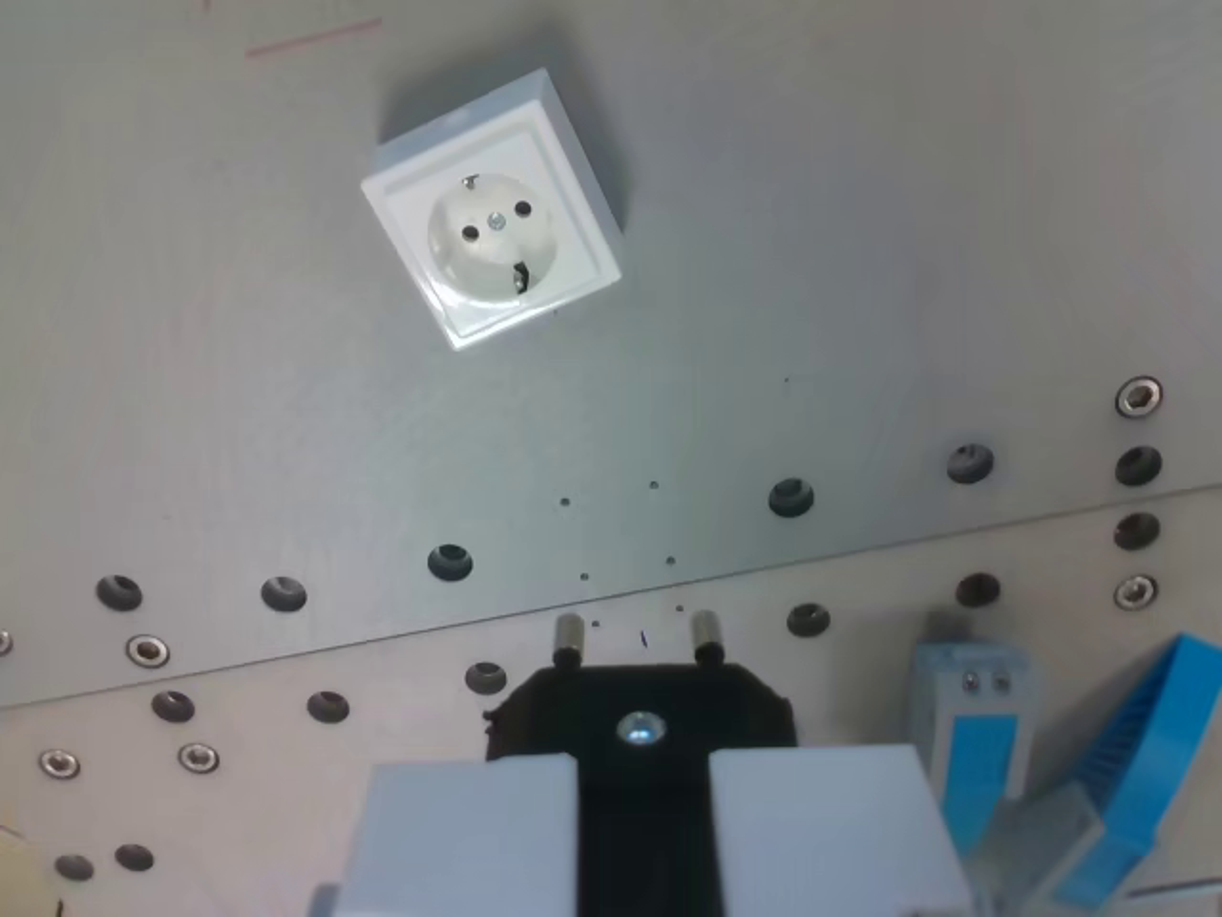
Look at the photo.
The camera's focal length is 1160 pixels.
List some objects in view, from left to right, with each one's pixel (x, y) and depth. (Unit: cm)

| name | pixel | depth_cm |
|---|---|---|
| white power socket | [495, 207] | 36.6 |
| blue plastic part | [982, 747] | 46.9 |
| blue plastic part | [1135, 770] | 49.6 |

